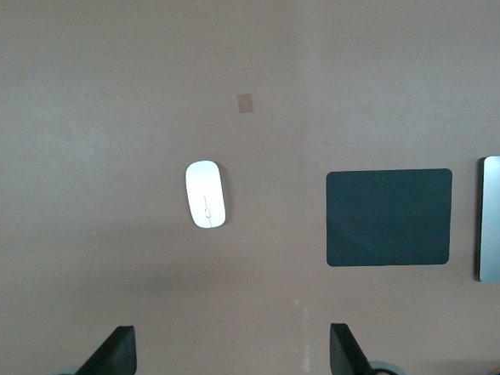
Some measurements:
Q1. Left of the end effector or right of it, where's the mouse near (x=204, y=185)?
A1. Left.

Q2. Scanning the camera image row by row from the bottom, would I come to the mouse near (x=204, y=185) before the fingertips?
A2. No.

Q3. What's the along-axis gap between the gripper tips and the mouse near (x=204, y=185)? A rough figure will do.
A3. Approx. 39 cm.

